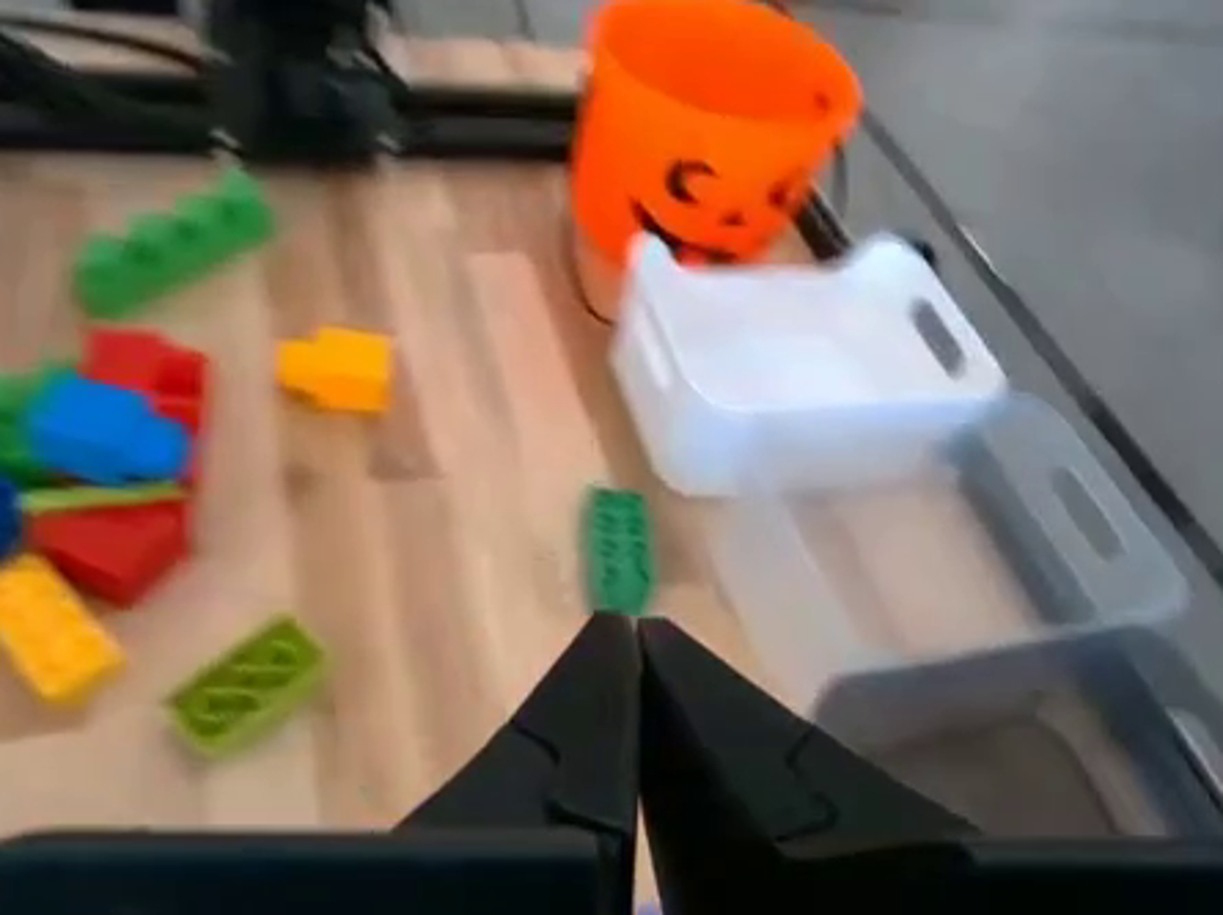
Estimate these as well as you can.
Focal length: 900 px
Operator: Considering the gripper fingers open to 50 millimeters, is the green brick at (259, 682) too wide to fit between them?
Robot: no
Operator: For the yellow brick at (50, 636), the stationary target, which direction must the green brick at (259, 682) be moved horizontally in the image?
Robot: left
